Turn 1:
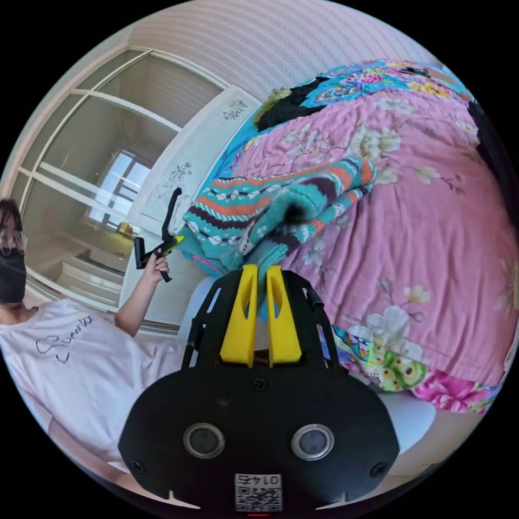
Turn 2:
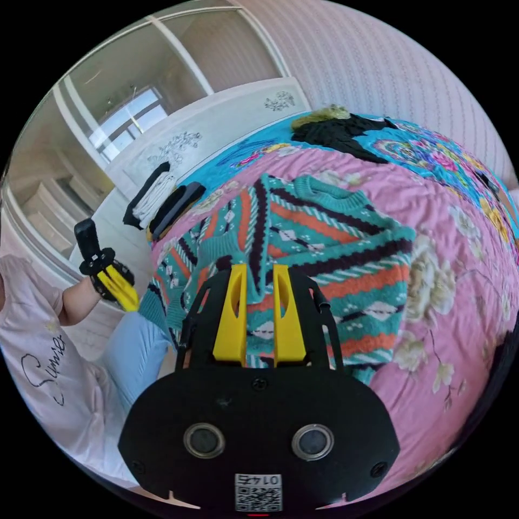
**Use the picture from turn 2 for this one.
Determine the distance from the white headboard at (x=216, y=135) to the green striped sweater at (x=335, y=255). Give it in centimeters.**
Approximately 118.5 centimetres.

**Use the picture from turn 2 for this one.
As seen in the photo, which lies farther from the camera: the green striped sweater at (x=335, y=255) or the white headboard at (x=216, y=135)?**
The white headboard.

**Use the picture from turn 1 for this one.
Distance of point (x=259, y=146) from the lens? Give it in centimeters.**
Approximately 66.7 centimetres.

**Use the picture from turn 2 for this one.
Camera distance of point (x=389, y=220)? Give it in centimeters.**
Approximately 22.9 centimetres.

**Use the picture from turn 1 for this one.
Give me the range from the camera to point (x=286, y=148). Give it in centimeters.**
Approximately 47.9 centimetres.

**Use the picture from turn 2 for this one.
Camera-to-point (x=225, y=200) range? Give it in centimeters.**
Approximately 52.7 centimetres.

